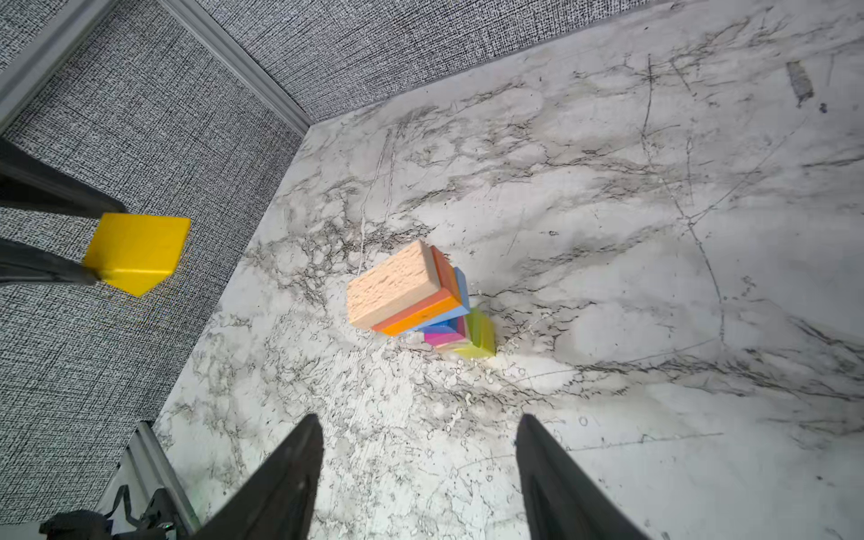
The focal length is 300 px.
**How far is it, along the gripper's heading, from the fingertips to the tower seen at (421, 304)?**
Roughly 9 centimeters

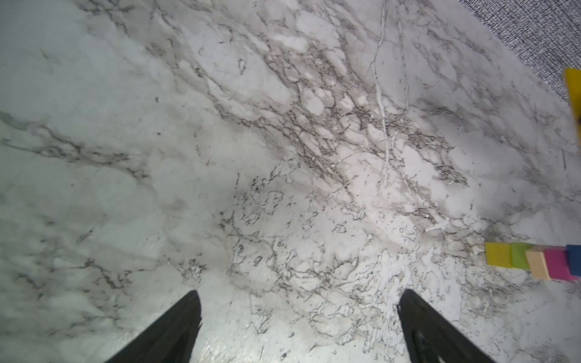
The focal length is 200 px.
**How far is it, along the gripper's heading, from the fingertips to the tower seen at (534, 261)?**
Roughly 11 centimeters

